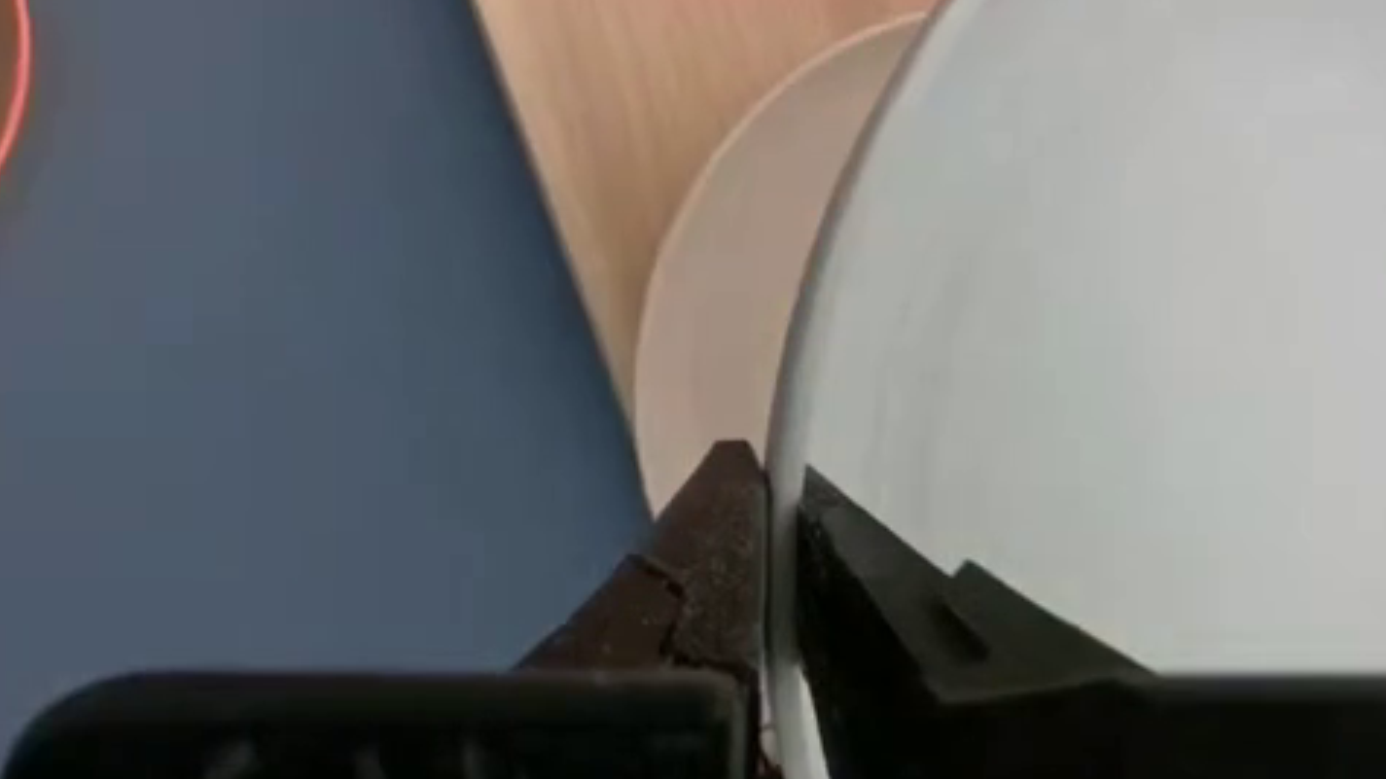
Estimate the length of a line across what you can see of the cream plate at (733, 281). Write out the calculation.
Real size ≈ 13.6 cm
Edges: (653, 508), (820, 53)
Size in pixels = √((820 - 653)² + (508 - 53)²) = 485 px
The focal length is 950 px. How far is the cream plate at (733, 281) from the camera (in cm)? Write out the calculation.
Depth = focal length × real size / size in pixels = 950 × 13.6 / 485 = 26.6 cm
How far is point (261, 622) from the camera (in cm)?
29.1
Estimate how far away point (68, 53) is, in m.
0.250
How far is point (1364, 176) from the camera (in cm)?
14.1
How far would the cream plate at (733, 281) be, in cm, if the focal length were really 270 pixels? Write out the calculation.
Depth = focal length × real size / size in pixels = 270 × 13.6 / 485 = 7.6 cm
